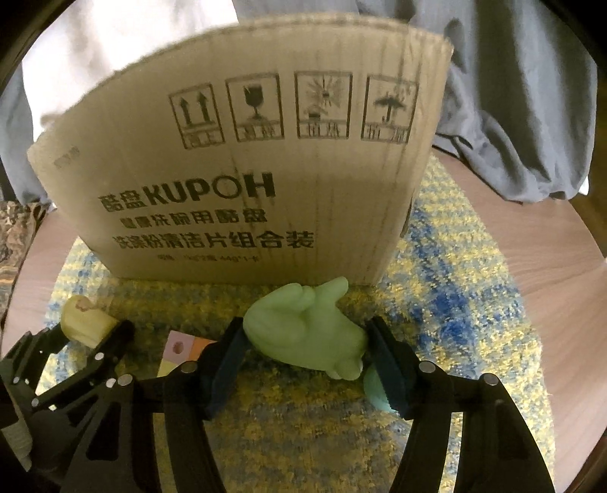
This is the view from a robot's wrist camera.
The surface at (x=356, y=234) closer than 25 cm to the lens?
yes

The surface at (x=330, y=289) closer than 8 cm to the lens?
no

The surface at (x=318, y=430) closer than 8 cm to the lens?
no

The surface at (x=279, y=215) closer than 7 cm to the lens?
no

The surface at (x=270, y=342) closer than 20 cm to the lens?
yes

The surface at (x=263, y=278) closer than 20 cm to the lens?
yes

